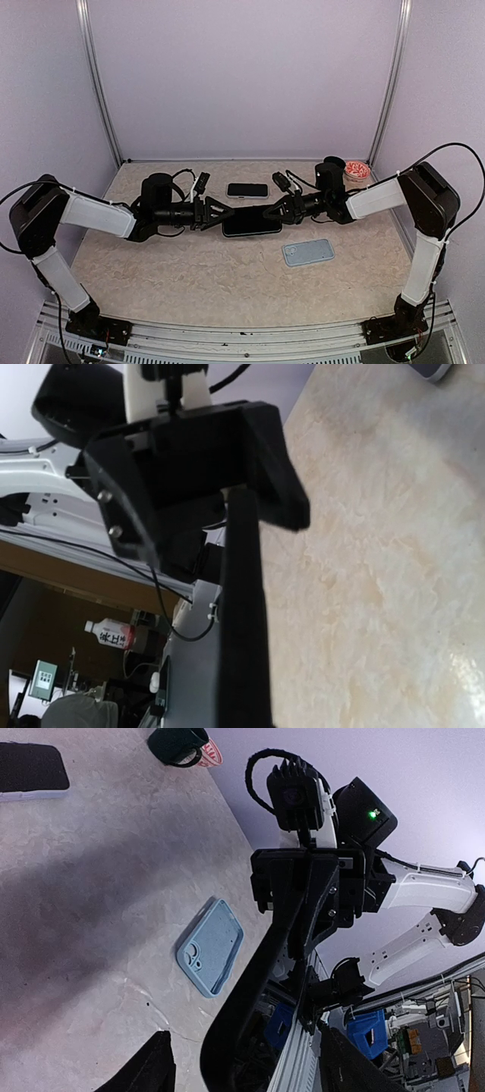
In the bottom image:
> depth of point column 356, row 834
260 millimetres.
> Please report the distance between the lens and the phone located at column 32, row 769.
179 millimetres.
> Verify: point column 70, row 745 has smaller depth from the camera than point column 268, row 1053. Write 1 for yes and 0 for no.
0
> How far from the phone located at column 32, row 769 is point column 356, row 834?
343 millimetres.
